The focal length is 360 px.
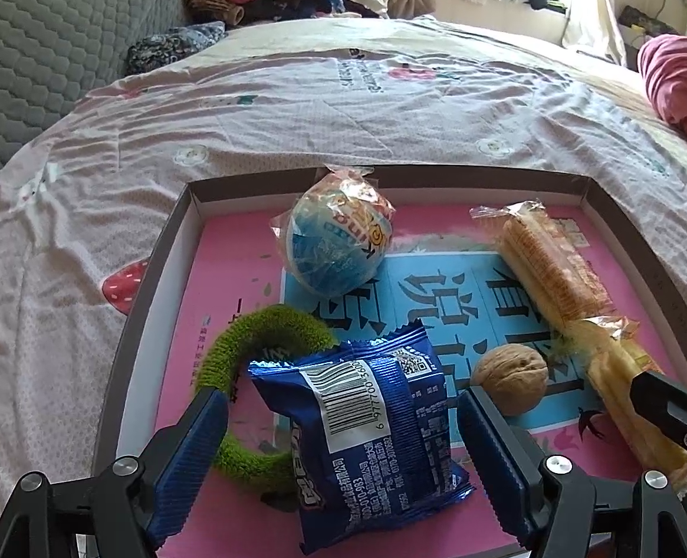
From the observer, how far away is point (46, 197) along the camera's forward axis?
0.285 m

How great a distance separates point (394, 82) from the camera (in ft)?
1.432

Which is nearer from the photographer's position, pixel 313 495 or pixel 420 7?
pixel 313 495

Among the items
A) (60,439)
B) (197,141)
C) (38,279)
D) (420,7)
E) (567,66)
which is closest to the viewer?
(60,439)

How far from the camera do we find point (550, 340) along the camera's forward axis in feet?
0.561

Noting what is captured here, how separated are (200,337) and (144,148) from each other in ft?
0.851

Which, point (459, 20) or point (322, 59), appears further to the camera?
point (459, 20)

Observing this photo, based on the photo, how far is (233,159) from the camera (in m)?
0.288

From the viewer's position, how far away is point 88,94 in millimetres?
489

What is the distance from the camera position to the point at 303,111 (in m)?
0.351

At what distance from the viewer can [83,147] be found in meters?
0.355

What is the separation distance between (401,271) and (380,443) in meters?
0.115

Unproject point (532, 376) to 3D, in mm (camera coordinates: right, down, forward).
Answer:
(76, 39, 129)

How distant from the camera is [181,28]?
35.73 inches

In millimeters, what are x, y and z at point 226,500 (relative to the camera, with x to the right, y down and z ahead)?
(-48, 90, 123)

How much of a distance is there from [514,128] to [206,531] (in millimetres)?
406

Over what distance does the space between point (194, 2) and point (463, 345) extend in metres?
1.590
